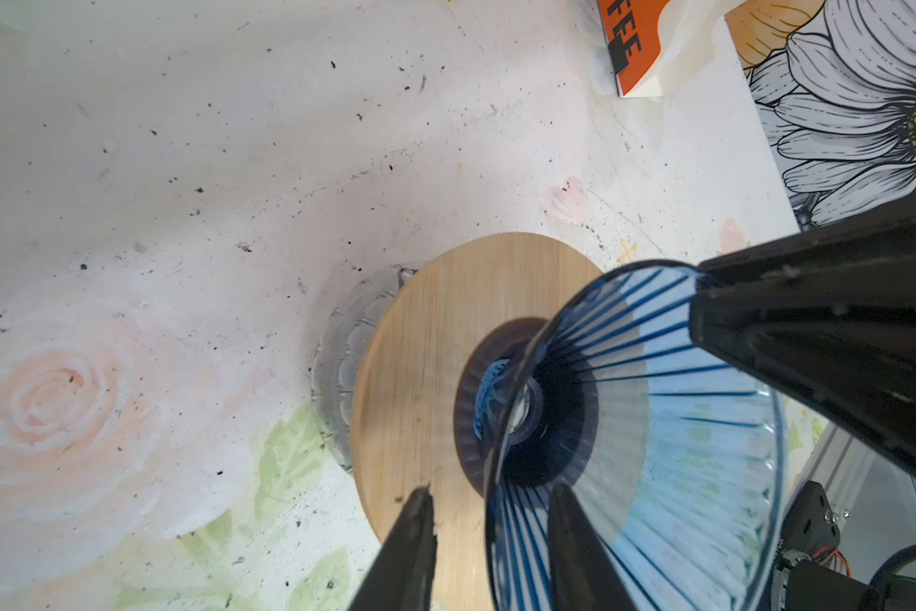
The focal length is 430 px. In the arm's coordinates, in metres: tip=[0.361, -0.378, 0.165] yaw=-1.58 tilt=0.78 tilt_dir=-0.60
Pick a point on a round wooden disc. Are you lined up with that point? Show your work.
Round wooden disc: at (413, 376)
Going straight down, the gripper lands at: (490, 517)
Error right in the image ≈ -0.004 m
Error up in the image ≈ 0.026 m
Image right, in the arm's axes = (cos(yaw), sin(yaw)) = (cos(-1.58), sin(-1.58)) = (-0.009, -1.000)
Image up, in the arm's axes = (-sin(yaw), cos(yaw)) = (1.000, -0.009)
Move = error right × image right + error up × image up = -0.004 × (-0.009, -1.000) + 0.026 × (1.000, -0.009) = (0.026, 0.004) m
New position = tip + move = (0.361, -0.378) + (0.026, 0.004) = (0.387, -0.374) m
Length of the move = √(0.026² + 0.004²) = 0.026 m
Lined up (within 0.02 m)? 0.026 ≥ 0.02, so no
